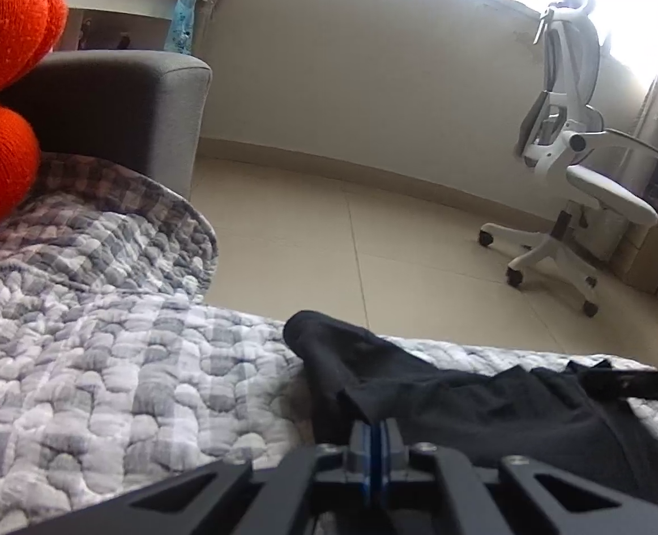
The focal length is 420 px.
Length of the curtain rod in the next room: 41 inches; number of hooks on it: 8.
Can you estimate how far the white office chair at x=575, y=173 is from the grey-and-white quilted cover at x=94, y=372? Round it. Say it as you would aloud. One hundred thirty-nine centimetres
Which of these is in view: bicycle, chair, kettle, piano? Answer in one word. Chair
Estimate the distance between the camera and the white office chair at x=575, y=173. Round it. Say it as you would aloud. One hundred seventeen centimetres
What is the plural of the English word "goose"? The plural of "goose" is "geese".
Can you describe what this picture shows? A robot's gripper is near a piece of black fabric on a checked, padded surface, with a wheeled chair and a pale floor in the background.
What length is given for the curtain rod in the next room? 41 inches
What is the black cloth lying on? A quilted cover
